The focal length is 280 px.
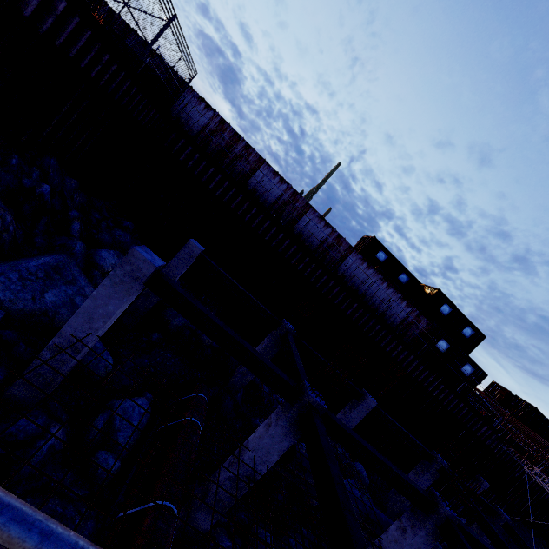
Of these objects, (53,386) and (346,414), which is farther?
(346,414)

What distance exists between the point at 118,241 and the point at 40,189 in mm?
4168

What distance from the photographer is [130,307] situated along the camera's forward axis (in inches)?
425

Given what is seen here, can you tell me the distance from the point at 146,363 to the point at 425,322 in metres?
17.9

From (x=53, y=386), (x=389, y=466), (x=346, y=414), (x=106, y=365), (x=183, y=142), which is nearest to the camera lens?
(x=53, y=386)

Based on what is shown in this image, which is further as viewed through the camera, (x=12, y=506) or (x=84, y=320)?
(x=84, y=320)

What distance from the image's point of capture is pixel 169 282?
19.6 feet

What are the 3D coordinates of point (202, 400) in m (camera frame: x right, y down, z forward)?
(-2.47, 4.31, 9.56)

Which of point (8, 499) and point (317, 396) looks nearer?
point (8, 499)

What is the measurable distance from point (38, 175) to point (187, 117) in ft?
32.2

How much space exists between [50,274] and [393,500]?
1720 cm

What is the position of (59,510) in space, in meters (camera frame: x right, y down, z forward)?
(-4.11, 4.50, 5.31)

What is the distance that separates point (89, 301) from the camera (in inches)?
226

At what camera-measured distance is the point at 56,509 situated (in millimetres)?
5279

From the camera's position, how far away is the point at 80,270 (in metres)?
9.44

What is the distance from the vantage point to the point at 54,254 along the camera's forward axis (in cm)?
882

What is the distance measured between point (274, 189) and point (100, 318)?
13630 mm

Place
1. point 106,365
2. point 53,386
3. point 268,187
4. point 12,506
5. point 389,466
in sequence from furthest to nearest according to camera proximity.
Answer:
1. point 268,187
2. point 106,365
3. point 389,466
4. point 53,386
5. point 12,506

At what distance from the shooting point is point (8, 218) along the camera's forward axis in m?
7.66

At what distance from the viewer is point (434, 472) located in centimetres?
1299

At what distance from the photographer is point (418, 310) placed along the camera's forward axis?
19.4 metres

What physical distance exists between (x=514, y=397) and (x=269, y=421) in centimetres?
3834

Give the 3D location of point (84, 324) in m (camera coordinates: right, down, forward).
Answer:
(-3.96, 1.04, 5.80)
